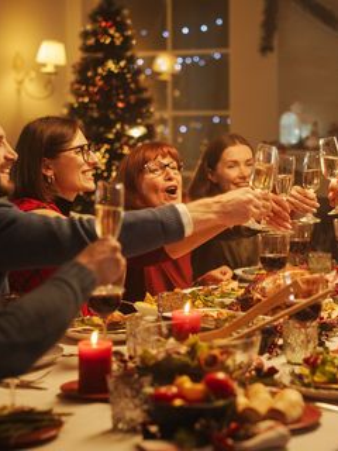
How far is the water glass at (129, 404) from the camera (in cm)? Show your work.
Edge pixels: (128, 370), (128, 431)
True span ≈ 11.3 cm
Apparent span = 431 - 370 = 61 px
Focal length ≈ 930 px
Depth = focal length × true span / apparent span = 930 × 11.3 / 61 = 172.3 cm
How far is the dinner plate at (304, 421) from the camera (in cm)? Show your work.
Edge pixels: (317, 406), (294, 434)
True span ≈ 7.0 cm
Apparent span = √((317 - 294)² + (434 - 406)²) = 36 px
Depth = focal length × true span / apparent span = 930 × 7.0 / 36 = 180.8 cm
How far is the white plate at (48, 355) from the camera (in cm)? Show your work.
Edge pixels: (35, 369), (61, 345)
True span ≈ 8.3 cm
Apparent span = √((61 - 35)² + (369 - 345)²) = 35 px
Depth = focal length × true span / apparent span = 930 × 8.3 / 35 = 220.5 cm
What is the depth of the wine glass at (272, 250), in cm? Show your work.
Edge pixels: (273, 232), (273, 272)
True span ≈ 11.7 cm
Apparent span = 272 - 232 = 40 px
Depth = focal length × true span / apparent span = 930 × 11.7 / 40 = 272.0 cm
